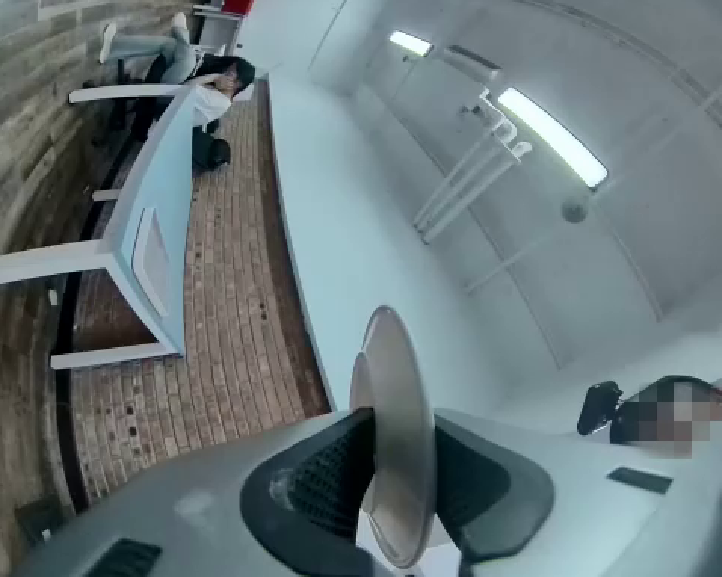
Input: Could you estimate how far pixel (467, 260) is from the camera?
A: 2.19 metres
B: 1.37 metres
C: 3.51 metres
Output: A
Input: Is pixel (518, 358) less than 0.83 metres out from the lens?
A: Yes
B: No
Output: B
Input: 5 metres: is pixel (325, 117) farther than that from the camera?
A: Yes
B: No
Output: B
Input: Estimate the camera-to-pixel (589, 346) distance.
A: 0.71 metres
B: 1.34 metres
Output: B
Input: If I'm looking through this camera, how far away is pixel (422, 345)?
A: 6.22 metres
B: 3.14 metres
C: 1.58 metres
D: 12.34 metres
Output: C
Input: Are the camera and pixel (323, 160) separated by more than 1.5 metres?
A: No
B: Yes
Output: B
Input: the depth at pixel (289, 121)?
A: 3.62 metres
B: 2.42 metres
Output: B
